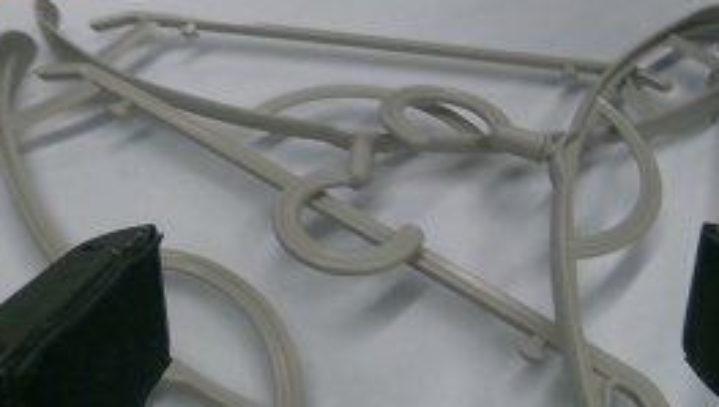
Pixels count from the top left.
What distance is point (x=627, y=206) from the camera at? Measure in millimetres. 294 mm
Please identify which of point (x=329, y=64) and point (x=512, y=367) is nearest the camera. point (x=512, y=367)
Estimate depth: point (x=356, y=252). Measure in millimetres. 234 mm
